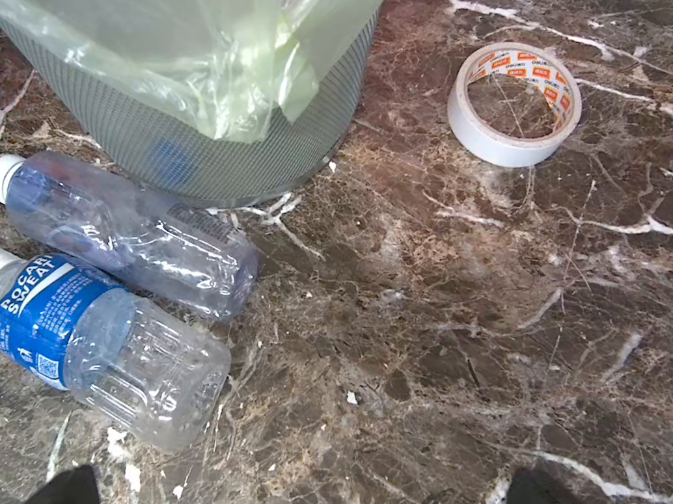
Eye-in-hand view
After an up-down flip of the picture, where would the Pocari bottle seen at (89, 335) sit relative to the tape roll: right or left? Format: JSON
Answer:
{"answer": "left"}
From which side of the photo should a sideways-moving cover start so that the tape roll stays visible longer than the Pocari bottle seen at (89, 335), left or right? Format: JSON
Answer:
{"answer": "left"}
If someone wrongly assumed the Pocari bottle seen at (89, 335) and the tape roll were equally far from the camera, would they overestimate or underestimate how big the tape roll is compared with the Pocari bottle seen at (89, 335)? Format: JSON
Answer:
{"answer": "underestimate"}
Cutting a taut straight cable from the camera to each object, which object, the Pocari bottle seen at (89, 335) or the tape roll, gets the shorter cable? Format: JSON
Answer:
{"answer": "the Pocari bottle"}
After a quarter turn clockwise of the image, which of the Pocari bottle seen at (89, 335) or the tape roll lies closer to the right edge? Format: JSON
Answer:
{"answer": "the tape roll"}
